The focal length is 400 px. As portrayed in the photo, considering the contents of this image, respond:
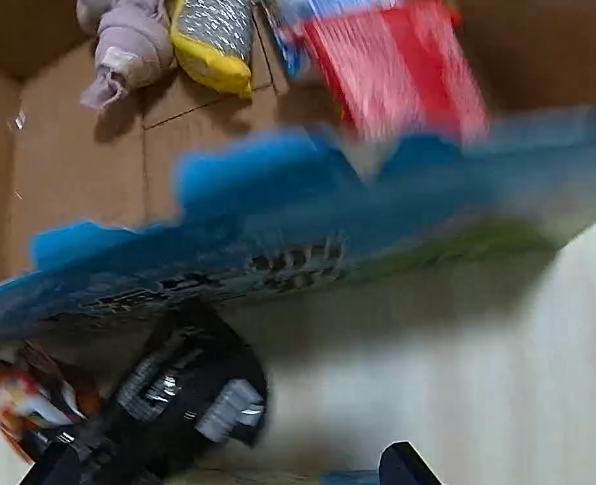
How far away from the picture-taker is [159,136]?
215 mm

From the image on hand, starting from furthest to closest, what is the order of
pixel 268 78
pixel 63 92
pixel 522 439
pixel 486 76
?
pixel 63 92
pixel 268 78
pixel 486 76
pixel 522 439

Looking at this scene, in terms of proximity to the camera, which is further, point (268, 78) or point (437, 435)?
point (268, 78)

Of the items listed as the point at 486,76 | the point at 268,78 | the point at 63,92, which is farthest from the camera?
the point at 63,92

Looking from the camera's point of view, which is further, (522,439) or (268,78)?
(268,78)

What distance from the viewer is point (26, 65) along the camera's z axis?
0.248 meters

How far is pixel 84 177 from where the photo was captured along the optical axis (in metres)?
0.219

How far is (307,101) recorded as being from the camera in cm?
20.2

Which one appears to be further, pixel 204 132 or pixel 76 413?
pixel 204 132

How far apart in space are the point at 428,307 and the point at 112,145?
196mm

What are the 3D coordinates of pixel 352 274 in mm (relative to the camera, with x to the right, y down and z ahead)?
(21, 12, 156)

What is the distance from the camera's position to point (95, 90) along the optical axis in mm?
191

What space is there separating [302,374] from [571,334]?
0.131m

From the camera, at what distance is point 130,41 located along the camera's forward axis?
195mm

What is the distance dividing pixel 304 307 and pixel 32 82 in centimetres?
29.0

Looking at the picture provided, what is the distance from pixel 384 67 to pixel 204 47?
9.6cm

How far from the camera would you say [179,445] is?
14.4cm

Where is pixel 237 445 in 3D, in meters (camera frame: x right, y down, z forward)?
(-0.025, 0.091, 0.162)

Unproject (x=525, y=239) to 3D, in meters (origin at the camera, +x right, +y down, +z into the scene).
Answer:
(0.092, -0.006, 0.143)

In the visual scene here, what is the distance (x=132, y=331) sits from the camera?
0.184 metres

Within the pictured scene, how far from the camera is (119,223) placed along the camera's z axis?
20.3 cm

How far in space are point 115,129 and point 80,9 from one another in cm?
9.6
